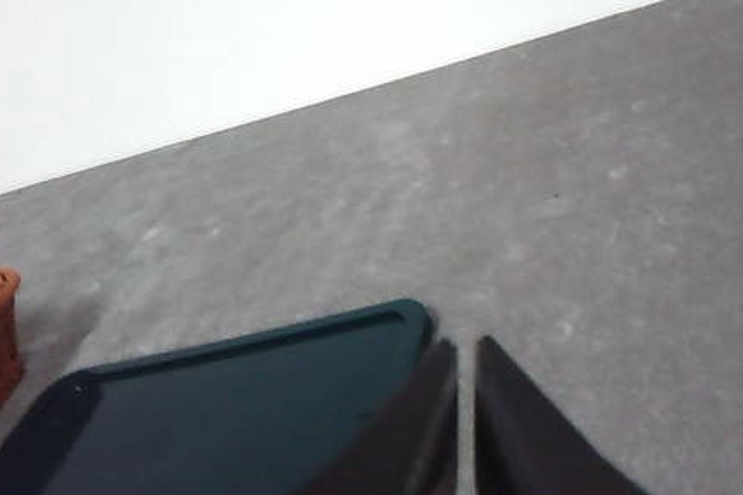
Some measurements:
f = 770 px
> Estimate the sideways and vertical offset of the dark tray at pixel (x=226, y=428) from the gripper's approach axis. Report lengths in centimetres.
It's 12.4 centimetres left and 19.9 centimetres down in the gripper's frame.
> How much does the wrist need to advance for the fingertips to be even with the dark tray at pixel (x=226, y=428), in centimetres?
Roughly 23.0 centimetres ahead of the tips.
